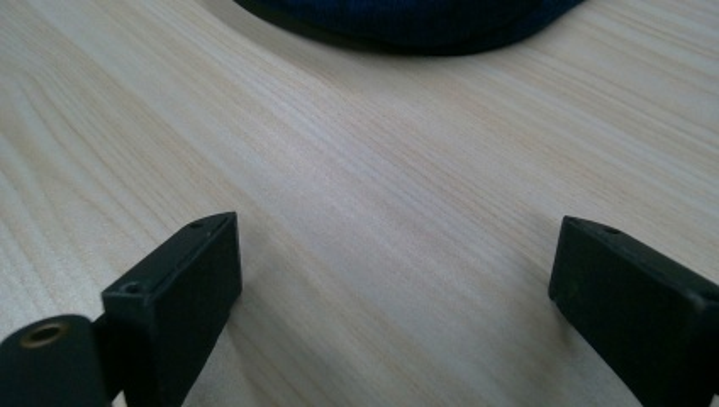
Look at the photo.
closer to viewer the point at x=226, y=36 vs the point at x=87, y=178:
point at x=87, y=178
closer to viewer the point at x=479, y=316 vs the point at x=438, y=158:
point at x=479, y=316
closer to viewer the point at x=585, y=297 vs the point at x=189, y=212:
point at x=585, y=297
the point at x=87, y=178–the point at x=438, y=158 distance (inches):
4.6
the point at x=558, y=219 camera distance (inches):
4.5
